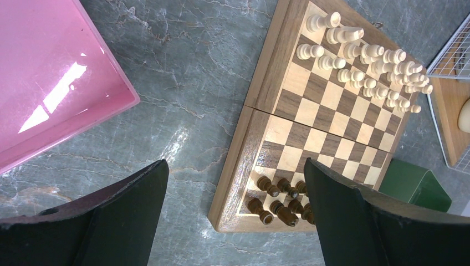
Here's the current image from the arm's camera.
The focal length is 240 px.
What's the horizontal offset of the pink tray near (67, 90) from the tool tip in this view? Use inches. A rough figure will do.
Left: 5 in

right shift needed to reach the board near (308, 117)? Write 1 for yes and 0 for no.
1

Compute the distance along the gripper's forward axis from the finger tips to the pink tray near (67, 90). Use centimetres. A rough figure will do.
~7 cm

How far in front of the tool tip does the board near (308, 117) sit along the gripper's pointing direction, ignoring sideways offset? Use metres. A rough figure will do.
~0.11 m

